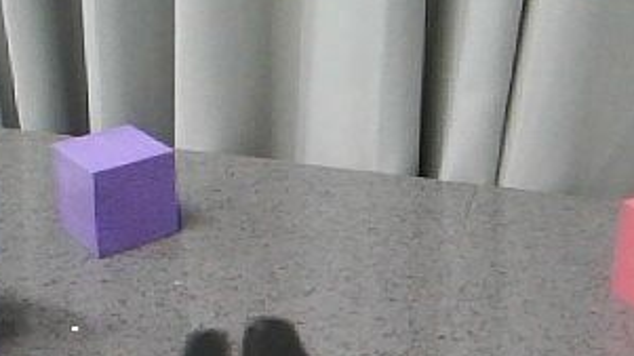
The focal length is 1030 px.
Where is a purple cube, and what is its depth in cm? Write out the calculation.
Pixel: (114, 175)
Edge pixels: (104, 130), (133, 247)
Size in pixels = √((133 − 104)² + (247 − 130)²) = 121 px
Physical size ≈ 8.1 cm
Depth = focal length × physical size ÷ size in pixels = 1030 × 8.1 ÷ 121 = 69.0 cm
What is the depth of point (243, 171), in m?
0.78
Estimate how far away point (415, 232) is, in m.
0.69
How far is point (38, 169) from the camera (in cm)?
79.1
